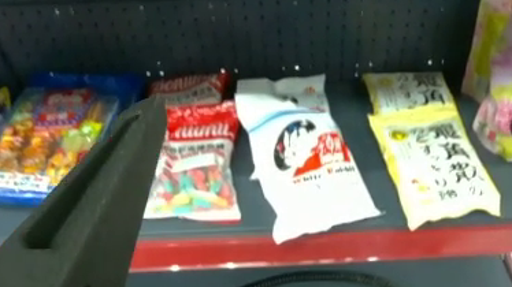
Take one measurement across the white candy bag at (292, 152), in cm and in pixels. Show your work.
True span: about 11.2 cm
Edges: (254, 166), (341, 136)
Apparent span = sqrt((341 - 254)^2 + (166 - 136)^2) = 92 px
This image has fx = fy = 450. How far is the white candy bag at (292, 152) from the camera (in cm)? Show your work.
Distance from the camera = focal length * true span / apparent span = 450 * 11.2 / 92 = 54.8 cm
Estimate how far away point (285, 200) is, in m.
0.521
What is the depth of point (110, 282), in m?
0.092
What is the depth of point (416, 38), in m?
0.661
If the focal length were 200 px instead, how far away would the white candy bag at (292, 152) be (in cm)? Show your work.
Distance from the camera = focal length * true span / apparent span = 200 * 11.2 / 92 = 24.3 cm
